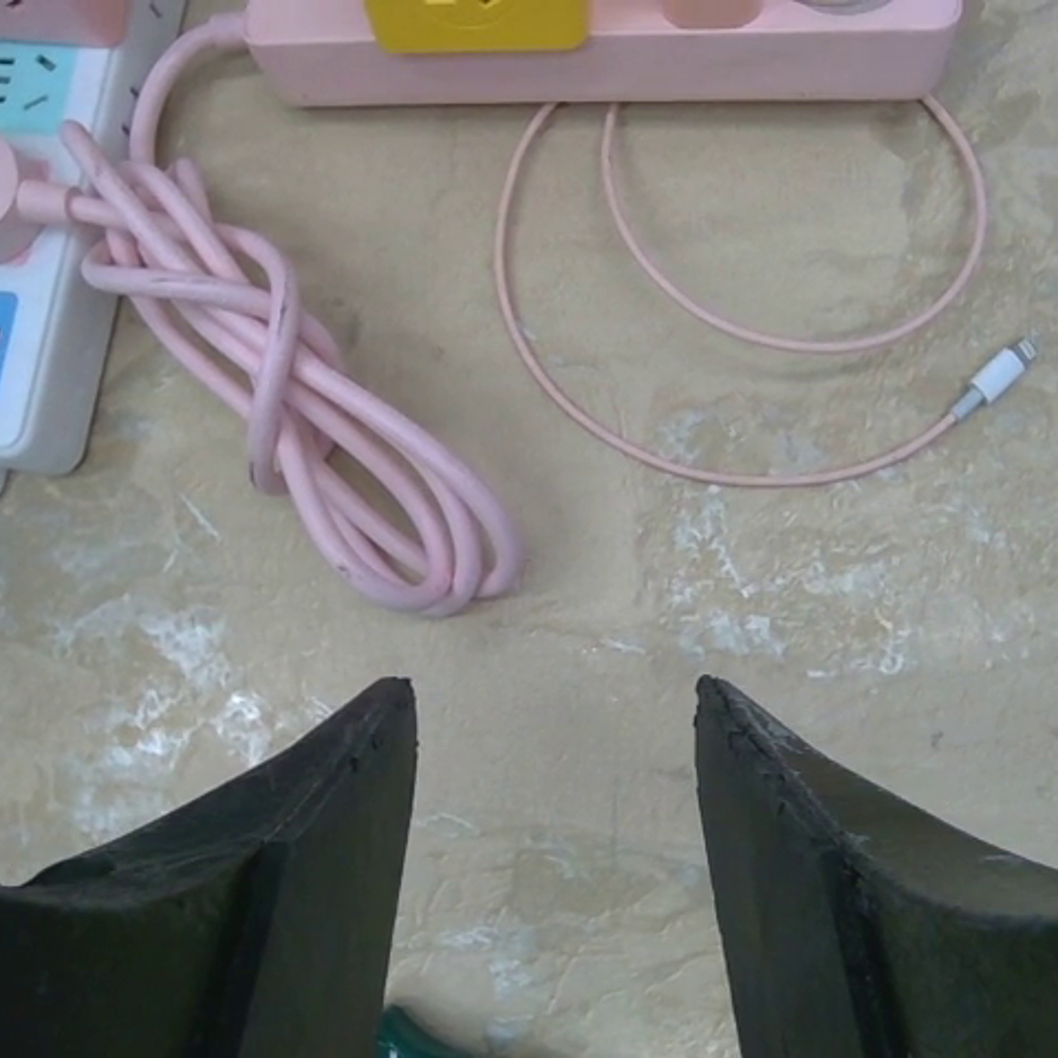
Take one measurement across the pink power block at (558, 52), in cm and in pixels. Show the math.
Physical size ≈ 19.5 cm
Opposite edges: (254, 52), (946, 52)
Size in the image = 946 − 254 = 692 px
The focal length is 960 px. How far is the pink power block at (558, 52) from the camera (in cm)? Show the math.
Depth = focal length × physical size / size in the image = 960 × 19.5 / 692 = 27.1 cm
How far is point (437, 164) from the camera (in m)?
0.301
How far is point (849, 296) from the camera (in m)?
0.279
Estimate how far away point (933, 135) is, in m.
0.284
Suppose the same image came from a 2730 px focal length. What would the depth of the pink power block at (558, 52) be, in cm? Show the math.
Depth = focal length × physical size / size in the image = 2730 × 19.5 / 692 = 76.9 cm
